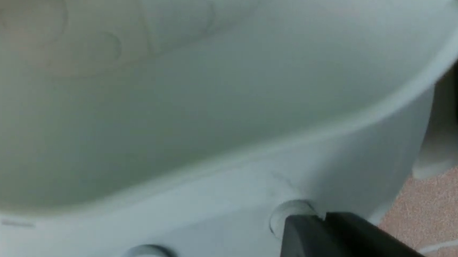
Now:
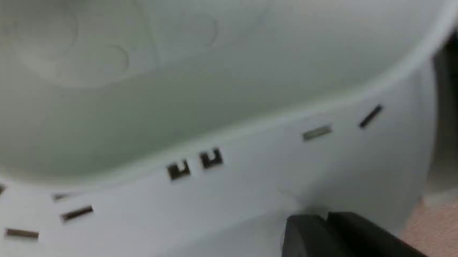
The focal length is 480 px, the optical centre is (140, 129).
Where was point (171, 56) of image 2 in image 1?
[166, 41]
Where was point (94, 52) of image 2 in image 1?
[86, 38]
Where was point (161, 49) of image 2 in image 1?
[156, 34]
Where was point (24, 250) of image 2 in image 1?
[22, 234]
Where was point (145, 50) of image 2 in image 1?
[139, 36]
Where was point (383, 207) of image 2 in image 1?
[377, 187]
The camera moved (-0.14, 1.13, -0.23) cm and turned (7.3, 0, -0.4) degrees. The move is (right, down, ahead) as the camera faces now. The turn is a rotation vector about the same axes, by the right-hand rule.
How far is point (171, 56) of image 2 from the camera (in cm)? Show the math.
In image 1: (166, 41)
Lens distortion: small
Without the rotation = (166, 41) rotated by (-7.3, 0, 0.4) degrees = (166, 103)
Shift in y = 103 - 56 = 47 px
Pixels from centre = 103 - 129 = -26 px
Depth = (focal length * move down - pixels from centre * move ahead) / shift = (480 * 1.13 - (-26) * (-0.23)) / 47 = (542.4 - 5.98) / 47 = 536.42 / 47 = 11.4 cm
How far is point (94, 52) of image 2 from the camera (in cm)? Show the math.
In image 1: (86, 38)
Lens distortion: small
Without the rotation = (86, 38) rotated by (-7.3, 0, 0.4) degrees = (87, 100)
Shift in y = 100 - 52 = 48 px
Pixels from centre = 100 - 129 = -29 px
Depth = (focal length * move down - pixels from centre * move ahead) / shift = (480 * 1.13 - (-29) * (-0.23)) / 48 = (542.4 - 6.67) / 48 = 535.73 / 48 = 11.2 cm
